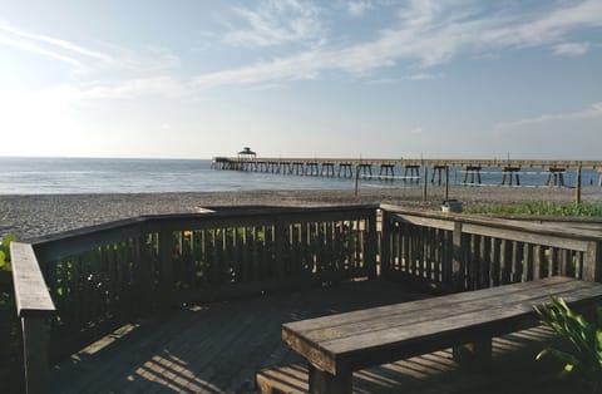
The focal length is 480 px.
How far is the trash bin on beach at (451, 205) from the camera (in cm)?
860.2
